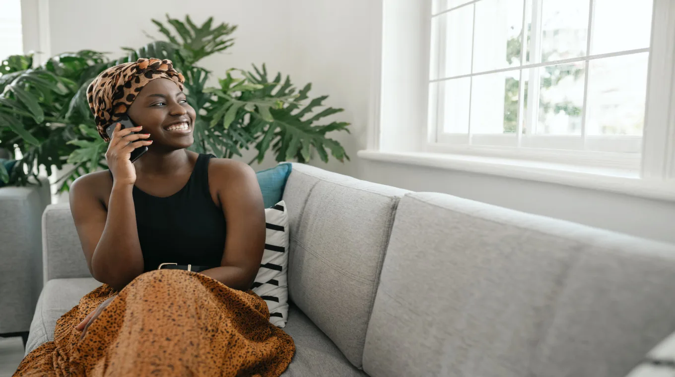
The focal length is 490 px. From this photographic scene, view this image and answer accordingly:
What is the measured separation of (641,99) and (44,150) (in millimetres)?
2477

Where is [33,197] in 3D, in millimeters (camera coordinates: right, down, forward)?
(-1442, 41, 2326)

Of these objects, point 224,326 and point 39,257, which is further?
point 39,257

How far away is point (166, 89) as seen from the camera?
139 centimetres

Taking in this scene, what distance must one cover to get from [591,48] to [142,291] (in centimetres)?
141

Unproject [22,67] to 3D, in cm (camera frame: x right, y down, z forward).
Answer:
(-164, -63, 255)

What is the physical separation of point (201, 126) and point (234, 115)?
0.23 m

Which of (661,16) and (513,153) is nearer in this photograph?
(661,16)

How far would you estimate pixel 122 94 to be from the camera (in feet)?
4.51

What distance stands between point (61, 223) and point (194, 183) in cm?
88

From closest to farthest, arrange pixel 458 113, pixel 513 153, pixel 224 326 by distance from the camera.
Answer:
pixel 224 326 < pixel 513 153 < pixel 458 113

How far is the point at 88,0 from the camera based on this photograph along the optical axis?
301 cm

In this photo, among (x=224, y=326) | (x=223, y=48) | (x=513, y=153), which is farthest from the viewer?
(x=223, y=48)

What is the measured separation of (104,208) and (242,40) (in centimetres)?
215

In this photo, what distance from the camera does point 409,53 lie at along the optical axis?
7.50 ft

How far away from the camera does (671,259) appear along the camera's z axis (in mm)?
636

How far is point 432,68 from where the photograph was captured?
2.27m

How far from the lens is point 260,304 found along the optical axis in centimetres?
129

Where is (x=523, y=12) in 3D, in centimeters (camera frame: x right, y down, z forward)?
(67, -63, 176)

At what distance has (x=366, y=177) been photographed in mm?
2492

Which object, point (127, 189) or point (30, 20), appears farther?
point (30, 20)

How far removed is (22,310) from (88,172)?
2.27ft

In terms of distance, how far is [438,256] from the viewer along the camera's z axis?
0.98 metres
